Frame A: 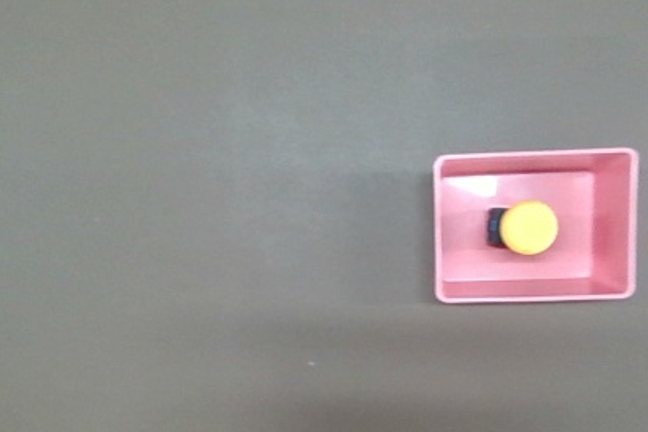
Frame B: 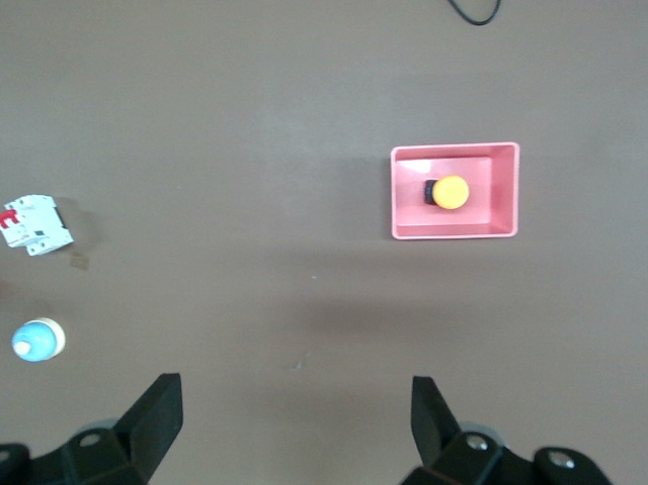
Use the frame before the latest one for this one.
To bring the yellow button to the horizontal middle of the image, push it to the left.
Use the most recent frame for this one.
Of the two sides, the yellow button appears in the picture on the right.
